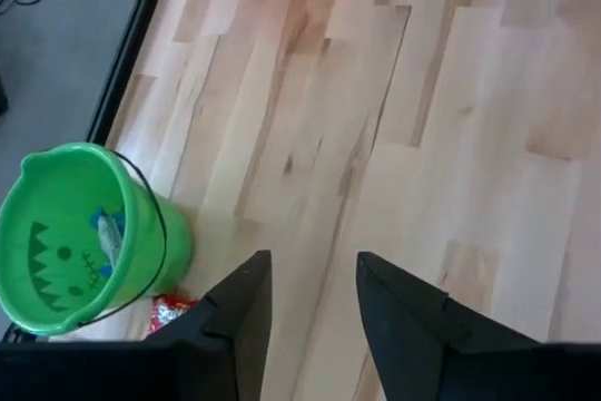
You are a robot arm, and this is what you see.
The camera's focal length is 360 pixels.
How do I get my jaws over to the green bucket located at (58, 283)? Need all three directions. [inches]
I'd say 9.4 inches left, 5.7 inches down and 8.6 inches forward.
